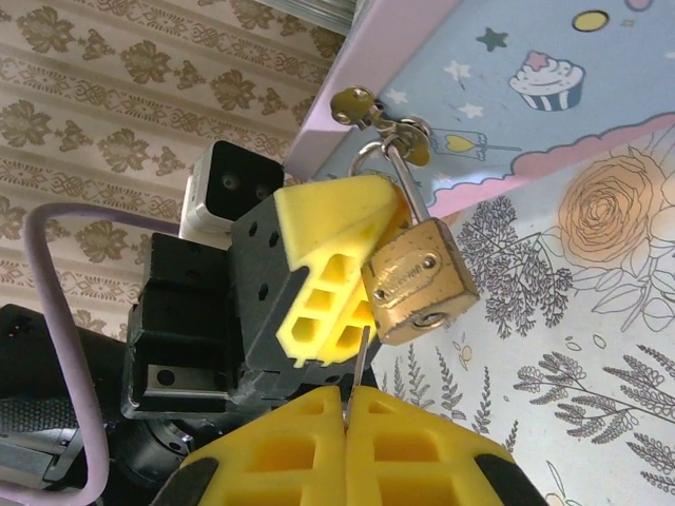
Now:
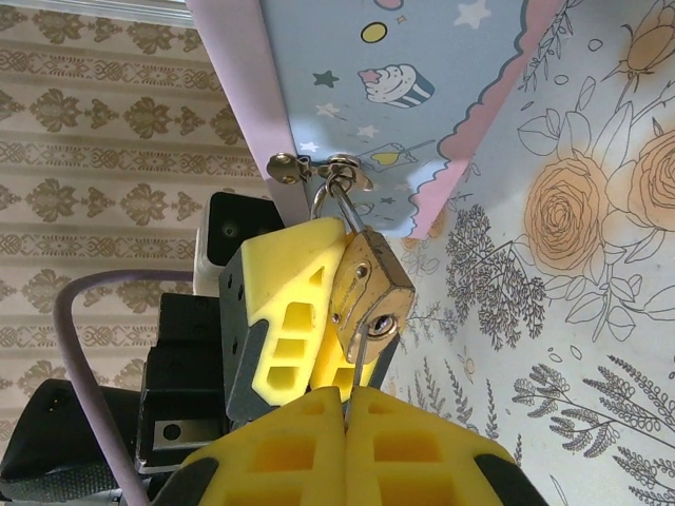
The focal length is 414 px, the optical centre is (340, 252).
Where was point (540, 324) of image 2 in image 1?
[560, 313]
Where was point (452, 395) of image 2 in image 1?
[440, 382]
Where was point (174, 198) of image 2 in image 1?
[157, 151]
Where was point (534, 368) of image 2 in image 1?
[545, 356]
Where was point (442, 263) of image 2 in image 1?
hidden
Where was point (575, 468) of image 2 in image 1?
[579, 454]
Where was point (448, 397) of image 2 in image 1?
[434, 384]
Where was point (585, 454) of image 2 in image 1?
[594, 440]
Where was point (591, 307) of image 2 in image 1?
[625, 298]
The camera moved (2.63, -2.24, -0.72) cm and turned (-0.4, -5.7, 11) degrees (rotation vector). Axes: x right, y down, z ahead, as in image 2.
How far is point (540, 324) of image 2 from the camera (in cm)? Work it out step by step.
Same point in image 1: (560, 313)
Lens distortion: small
With the camera's turn undone = (560, 313) rotated by (0.4, 5.7, -11) degrees = (624, 264)
Parallax in x = 624 − 540 = 84 px
Pixels from centre = 624 − 340 = 284 px
Depth = (focal length × move right − pixels from centre × move ahead) / parallax = (414 × 2.63 − 284 × (-0.72)) / 84 = (1088.82 − (-204.48)) / 84 = 1293.3 / 84 = 15.4 cm
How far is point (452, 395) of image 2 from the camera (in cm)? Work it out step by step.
Same point in image 1: (440, 382)
Lens distortion: small
With the camera's turn undone = (440, 382) rotated by (0.4, 5.7, -11) degrees = (508, 357)
Parallax in x = 508 − 452 = 56 px
Pixels from centre = 508 − 340 = 168 px
Depth = (focal length × move right − pixels from centre × move ahead) / parallax = (414 × 2.63 − 168 × (-0.72)) / 56 = (1088.82 − (-120.96)) / 56 = 1209.78 / 56 = 21.6 cm
